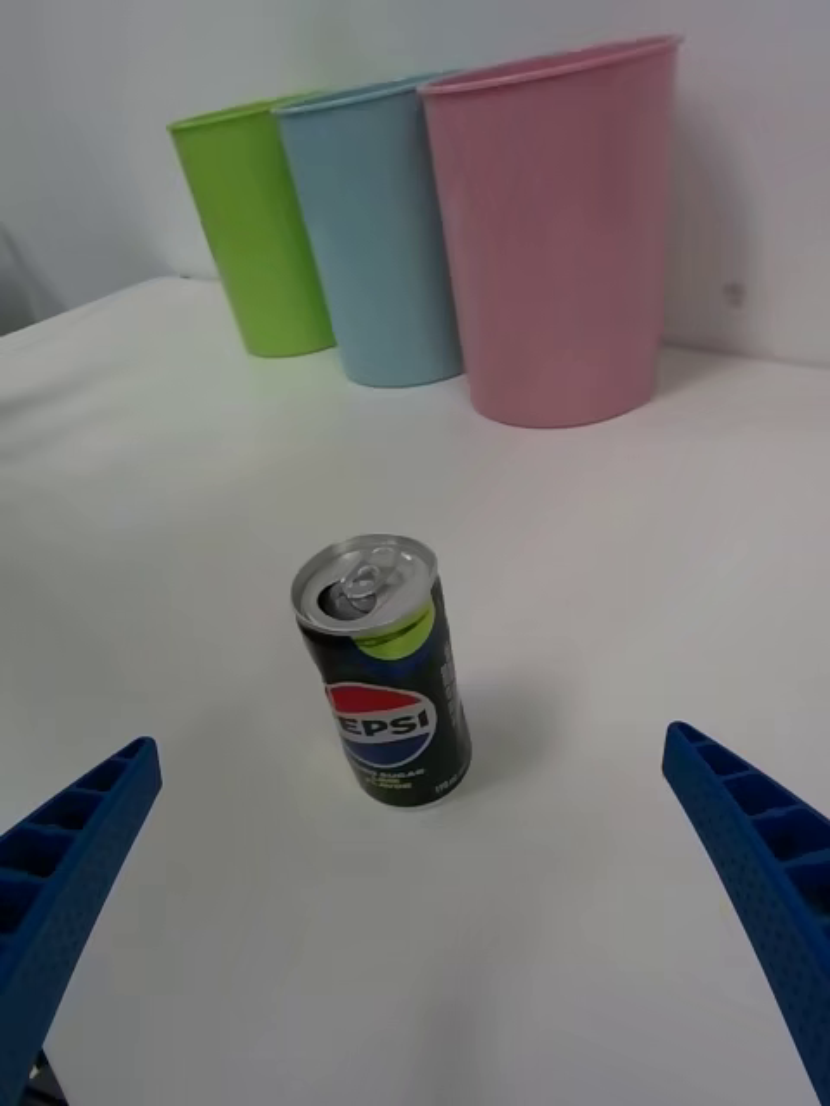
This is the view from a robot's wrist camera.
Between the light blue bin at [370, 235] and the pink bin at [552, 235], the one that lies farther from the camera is the light blue bin.
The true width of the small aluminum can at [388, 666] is 4.7 cm.
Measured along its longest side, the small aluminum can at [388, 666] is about 11.1 cm.
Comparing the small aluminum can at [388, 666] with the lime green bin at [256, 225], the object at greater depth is the lime green bin.
